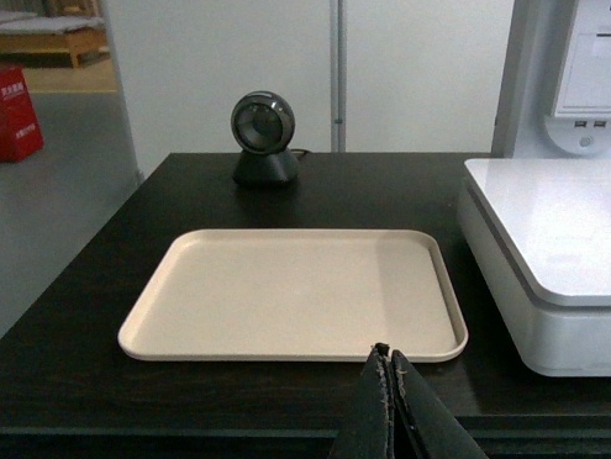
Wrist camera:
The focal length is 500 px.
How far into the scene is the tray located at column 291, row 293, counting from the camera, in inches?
Approx. 19.7 in.
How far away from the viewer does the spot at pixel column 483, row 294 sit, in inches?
Approx. 19.1 in.
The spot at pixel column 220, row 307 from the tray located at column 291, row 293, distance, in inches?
Approx. 2.8 in.
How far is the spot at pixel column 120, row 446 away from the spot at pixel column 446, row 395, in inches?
Approx. 10.1 in.
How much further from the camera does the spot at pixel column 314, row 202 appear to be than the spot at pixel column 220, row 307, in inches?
Approx. 8.3 in.
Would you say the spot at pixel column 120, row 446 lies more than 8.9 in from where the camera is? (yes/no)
Yes.
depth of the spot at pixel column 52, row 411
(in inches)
Approx. 15.1 in.
